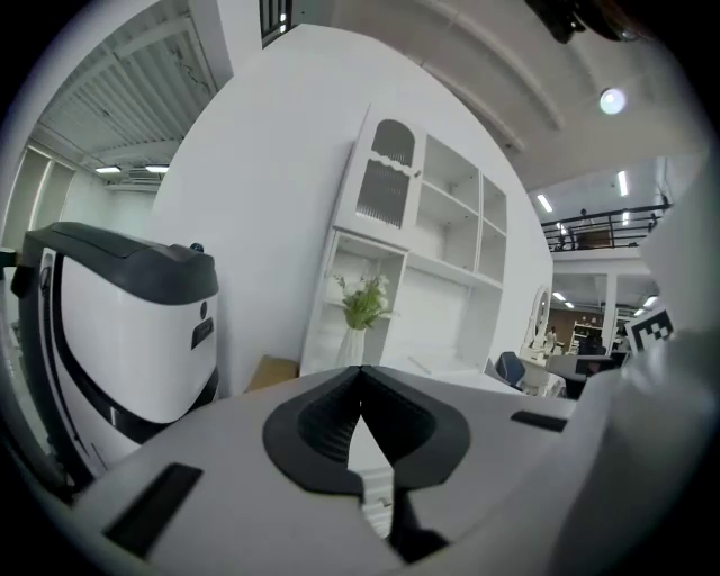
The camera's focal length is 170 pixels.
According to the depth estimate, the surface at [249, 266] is 26.8 in from the camera.
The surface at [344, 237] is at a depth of 22.8 in.
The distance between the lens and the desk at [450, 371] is 30.0 in.
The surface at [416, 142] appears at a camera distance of 23.9 in.
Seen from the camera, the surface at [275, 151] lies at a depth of 26.3 in.
